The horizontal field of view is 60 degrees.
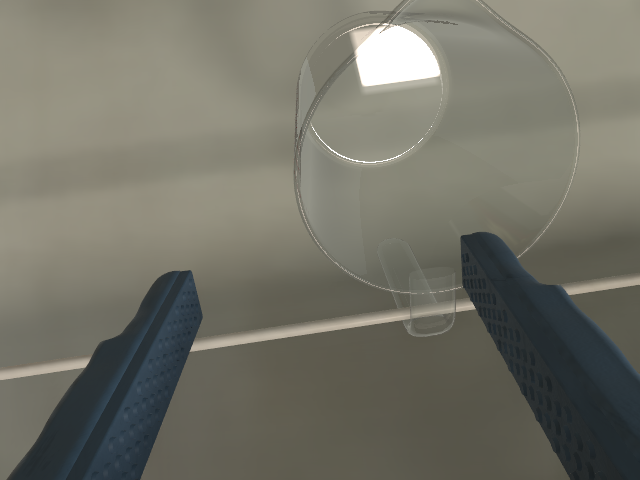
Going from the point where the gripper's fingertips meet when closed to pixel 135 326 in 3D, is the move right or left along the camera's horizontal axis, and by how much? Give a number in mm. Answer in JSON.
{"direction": "left", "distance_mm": 48}

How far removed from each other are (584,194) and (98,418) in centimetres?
45.7

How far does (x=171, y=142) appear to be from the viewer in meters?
0.466

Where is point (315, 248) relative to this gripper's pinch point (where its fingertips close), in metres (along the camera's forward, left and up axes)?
(0.290, 0.006, 0.004)

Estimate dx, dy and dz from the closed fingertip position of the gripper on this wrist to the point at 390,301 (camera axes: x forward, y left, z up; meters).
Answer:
(0.286, -0.056, -0.039)

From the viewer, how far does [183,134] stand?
0.467 m

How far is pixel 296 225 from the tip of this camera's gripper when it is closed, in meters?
0.294

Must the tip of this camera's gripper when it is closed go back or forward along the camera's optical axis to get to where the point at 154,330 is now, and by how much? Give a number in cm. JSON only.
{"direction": "back", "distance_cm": 3.4}

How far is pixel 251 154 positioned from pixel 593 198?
0.960ft

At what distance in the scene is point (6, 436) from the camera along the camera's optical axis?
435 millimetres

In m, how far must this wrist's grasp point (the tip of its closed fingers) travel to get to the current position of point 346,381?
0.297

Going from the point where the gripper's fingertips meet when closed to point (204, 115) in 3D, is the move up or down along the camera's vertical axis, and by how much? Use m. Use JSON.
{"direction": "up", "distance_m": 0.118}

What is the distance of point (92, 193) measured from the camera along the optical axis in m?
0.460

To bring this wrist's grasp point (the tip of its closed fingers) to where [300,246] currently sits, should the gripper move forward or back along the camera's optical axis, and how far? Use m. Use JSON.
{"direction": "forward", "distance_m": 0.290}

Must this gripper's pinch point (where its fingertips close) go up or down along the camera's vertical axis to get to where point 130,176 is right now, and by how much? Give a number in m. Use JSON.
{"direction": "up", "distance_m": 0.065}

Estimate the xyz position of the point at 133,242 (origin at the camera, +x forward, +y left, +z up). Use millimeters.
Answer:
(456, 154, -2)

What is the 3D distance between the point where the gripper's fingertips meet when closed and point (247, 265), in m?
0.294

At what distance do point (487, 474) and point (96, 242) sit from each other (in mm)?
369

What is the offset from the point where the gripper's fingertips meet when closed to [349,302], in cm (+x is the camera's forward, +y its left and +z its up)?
(28.5, -2.2, -4.0)

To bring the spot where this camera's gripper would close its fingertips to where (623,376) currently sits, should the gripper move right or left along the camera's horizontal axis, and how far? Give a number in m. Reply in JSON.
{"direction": "right", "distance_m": 0.050}
